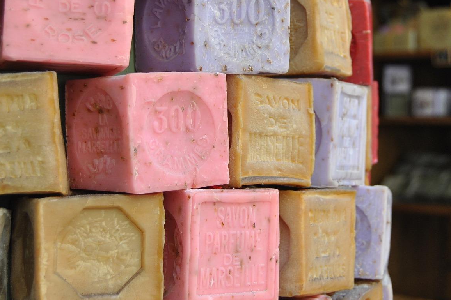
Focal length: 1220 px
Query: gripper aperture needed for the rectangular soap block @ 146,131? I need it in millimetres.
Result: Approximately 66mm
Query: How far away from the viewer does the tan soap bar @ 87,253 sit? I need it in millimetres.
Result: Approximately 660mm
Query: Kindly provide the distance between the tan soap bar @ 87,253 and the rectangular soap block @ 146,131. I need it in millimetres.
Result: Approximately 73mm
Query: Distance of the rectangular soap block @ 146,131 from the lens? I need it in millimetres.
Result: Approximately 668mm
